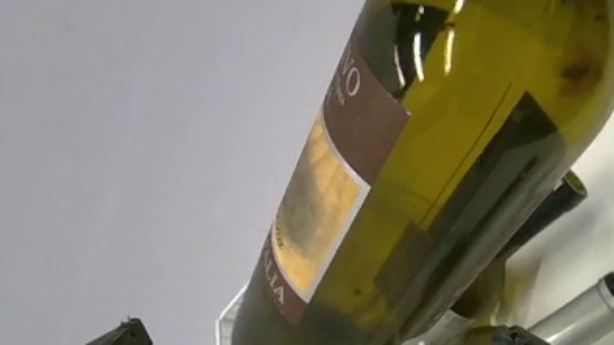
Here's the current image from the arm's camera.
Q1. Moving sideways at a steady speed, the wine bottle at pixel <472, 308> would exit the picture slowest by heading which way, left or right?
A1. Left

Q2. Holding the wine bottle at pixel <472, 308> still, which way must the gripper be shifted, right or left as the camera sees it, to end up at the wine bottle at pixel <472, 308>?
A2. Right

